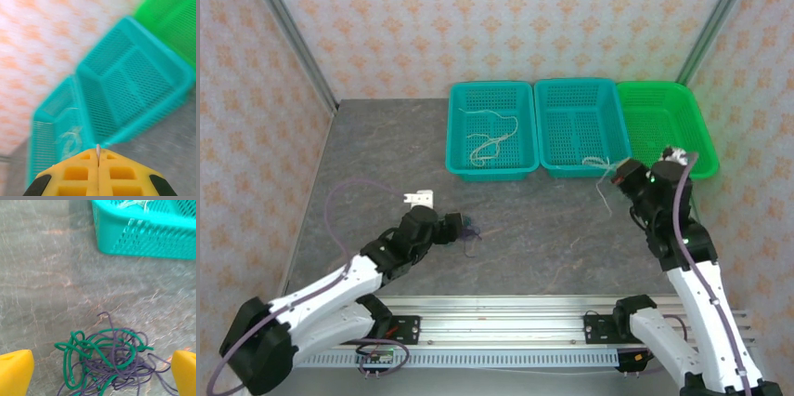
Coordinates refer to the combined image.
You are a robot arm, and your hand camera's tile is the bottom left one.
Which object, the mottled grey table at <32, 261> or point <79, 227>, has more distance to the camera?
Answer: point <79, 227>
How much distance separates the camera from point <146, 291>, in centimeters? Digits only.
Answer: 25.3
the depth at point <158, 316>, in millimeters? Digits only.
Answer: 238
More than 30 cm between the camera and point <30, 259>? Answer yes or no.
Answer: No.
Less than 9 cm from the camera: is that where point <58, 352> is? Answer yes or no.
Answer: No.
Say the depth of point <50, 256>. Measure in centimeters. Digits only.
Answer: 24.3
